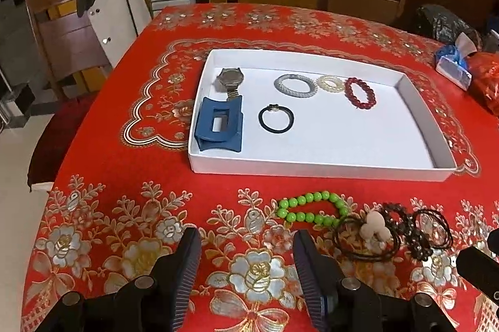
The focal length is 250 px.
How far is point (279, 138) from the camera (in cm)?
29.8
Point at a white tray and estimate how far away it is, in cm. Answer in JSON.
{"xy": [396, 140], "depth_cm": 31.0}
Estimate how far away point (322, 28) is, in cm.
49.7
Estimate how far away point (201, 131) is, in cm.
26.5
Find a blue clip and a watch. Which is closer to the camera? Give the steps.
Blue clip: at (229, 138), depth ≈ 26.6 cm
Watch: at (229, 78), depth ≈ 32.7 cm
Comparison: 26.6 < 32.7
Answer: blue clip
